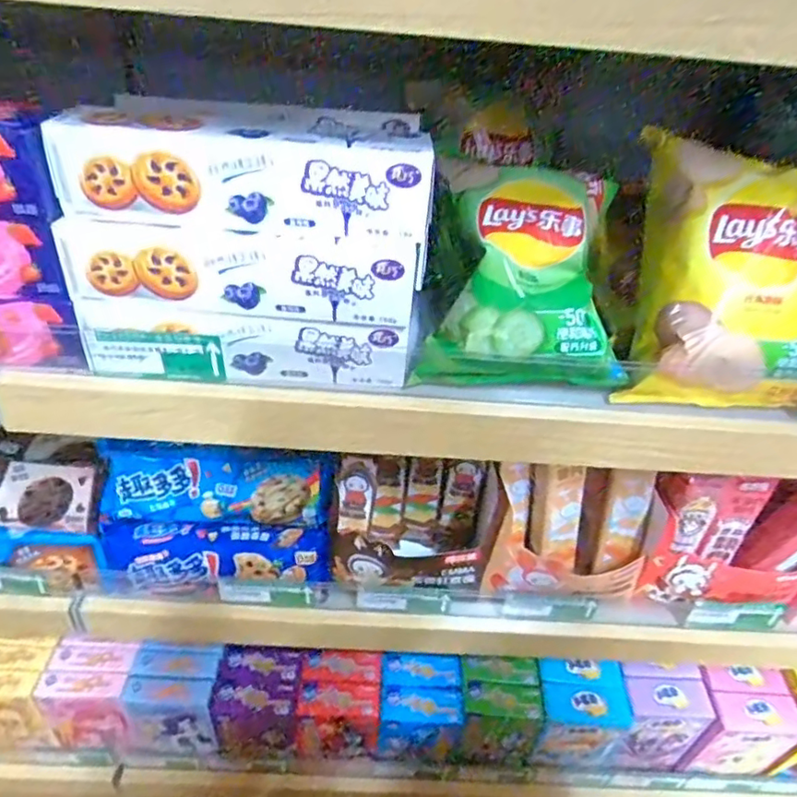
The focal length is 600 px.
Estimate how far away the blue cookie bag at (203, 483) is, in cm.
59.6
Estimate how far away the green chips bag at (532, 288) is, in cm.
45.1
